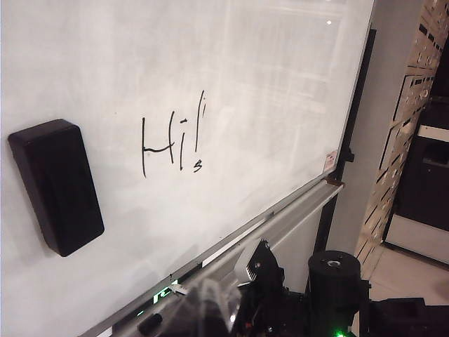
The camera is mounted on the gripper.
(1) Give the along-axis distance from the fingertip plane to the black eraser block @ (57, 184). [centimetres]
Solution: 17.1 centimetres or so.
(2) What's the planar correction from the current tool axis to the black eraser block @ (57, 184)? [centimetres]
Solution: Shift 14.3 centimetres left and 6.8 centimetres down.
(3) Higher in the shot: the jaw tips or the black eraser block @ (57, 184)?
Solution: The black eraser block @ (57, 184) is higher in the shot.
